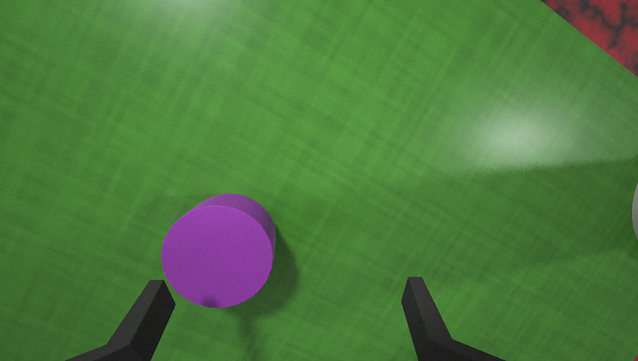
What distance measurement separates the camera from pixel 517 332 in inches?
6.96

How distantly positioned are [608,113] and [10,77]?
0.311 m

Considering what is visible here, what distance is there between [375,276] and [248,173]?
94 mm

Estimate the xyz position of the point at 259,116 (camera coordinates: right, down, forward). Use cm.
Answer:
(-3.0, -3.2, 14.0)

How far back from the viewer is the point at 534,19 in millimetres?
146

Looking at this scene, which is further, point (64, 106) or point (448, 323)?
point (448, 323)

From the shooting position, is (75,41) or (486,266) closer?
(75,41)

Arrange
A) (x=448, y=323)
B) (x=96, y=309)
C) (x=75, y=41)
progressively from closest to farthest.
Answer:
(x=75, y=41)
(x=96, y=309)
(x=448, y=323)

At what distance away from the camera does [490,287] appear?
16.9 cm

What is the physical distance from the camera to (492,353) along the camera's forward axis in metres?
0.177

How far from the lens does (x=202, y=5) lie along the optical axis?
0.129 m

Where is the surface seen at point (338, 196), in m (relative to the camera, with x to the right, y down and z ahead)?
(0.011, 0.009, 0.151)

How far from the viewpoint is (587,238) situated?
0.171 meters

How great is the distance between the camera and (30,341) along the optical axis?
0.480 ft

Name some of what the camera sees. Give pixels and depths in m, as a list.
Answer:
- cylinder (220, 251): 0.122 m

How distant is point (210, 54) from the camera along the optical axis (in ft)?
0.436

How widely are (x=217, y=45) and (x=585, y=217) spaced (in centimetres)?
23.3

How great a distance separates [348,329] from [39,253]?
0.558 ft
